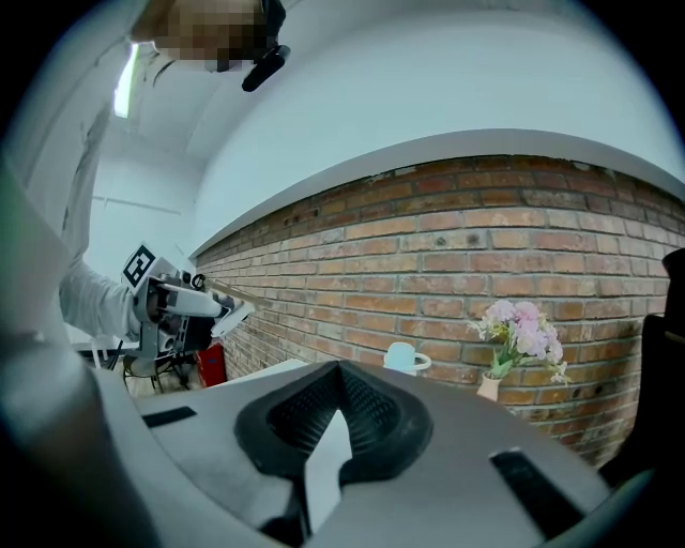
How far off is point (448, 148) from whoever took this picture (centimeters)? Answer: It's roughly 30 centimeters from the lens.
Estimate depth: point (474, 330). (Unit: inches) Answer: Its depth is about 13 inches.
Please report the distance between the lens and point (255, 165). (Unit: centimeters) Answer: Approximately 71 centimeters.
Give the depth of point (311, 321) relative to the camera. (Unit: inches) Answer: I'd say 24 inches.
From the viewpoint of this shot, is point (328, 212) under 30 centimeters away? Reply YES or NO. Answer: NO
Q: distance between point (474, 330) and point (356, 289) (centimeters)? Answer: Around 35 centimeters.
